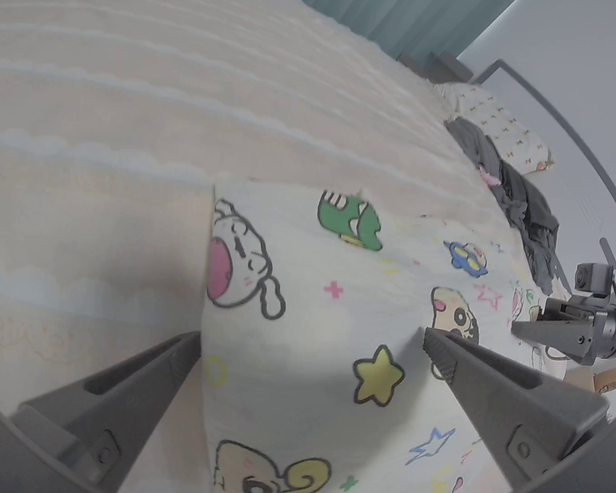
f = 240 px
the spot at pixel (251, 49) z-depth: 0.236 meters.
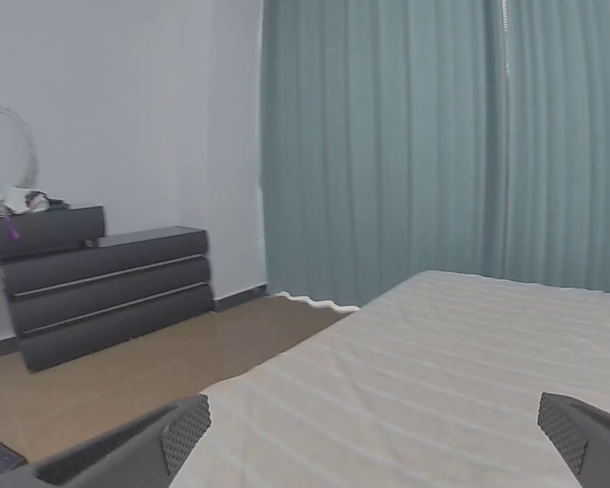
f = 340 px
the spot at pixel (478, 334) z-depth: 0.855 meters.
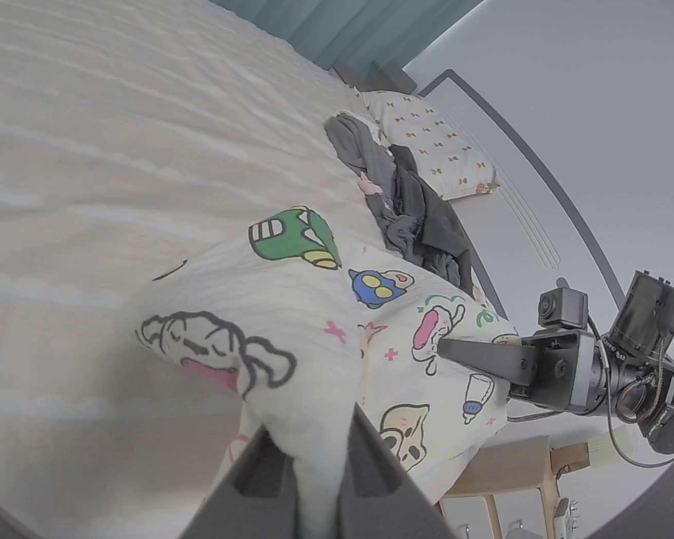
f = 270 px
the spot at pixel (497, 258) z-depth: 0.980 meters.
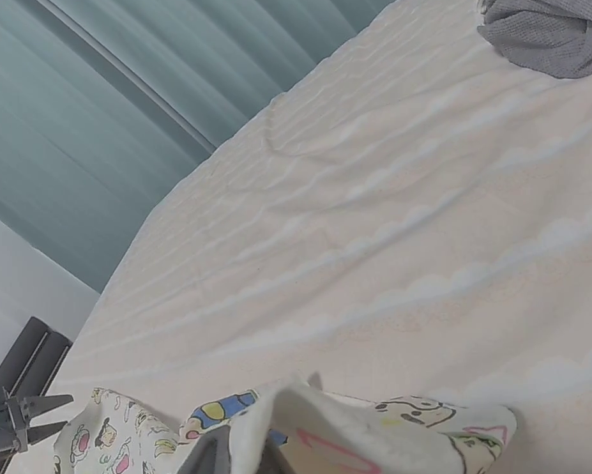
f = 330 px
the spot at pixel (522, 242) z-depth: 0.185 meters.
